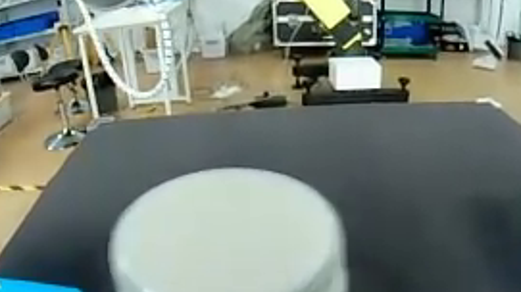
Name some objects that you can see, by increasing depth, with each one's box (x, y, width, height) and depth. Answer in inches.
- black stool: [12, 50, 75, 102]; 85.7 in
- white box: [329, 56, 54, 34]; 95.4 in

